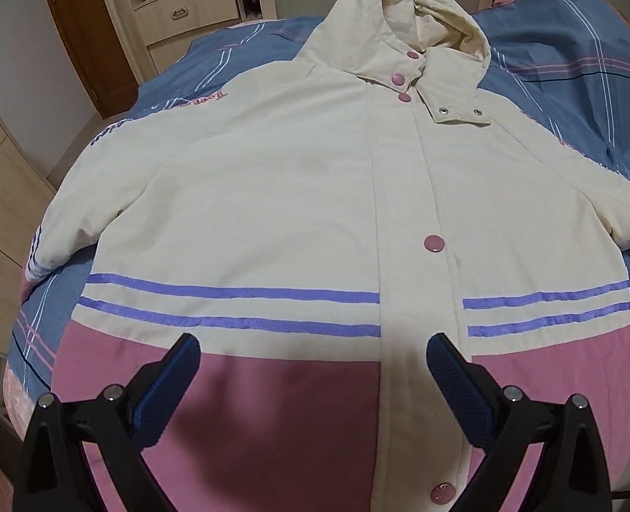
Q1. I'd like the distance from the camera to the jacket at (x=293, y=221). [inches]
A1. The jacket at (x=293, y=221) has a depth from the camera of 7.6 in.

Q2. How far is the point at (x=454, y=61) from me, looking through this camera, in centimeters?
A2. The distance between the lens and the point at (x=454, y=61) is 27.1 cm.

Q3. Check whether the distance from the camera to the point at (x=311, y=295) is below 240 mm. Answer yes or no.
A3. Yes.

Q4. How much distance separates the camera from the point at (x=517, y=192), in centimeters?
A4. The depth of the point at (x=517, y=192) is 20.0 cm.

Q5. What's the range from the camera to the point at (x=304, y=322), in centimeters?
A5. The depth of the point at (x=304, y=322) is 15.9 cm.

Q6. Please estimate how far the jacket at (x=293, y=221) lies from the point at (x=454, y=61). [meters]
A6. The point at (x=454, y=61) lies at a distance from the jacket at (x=293, y=221) of about 0.324 m.

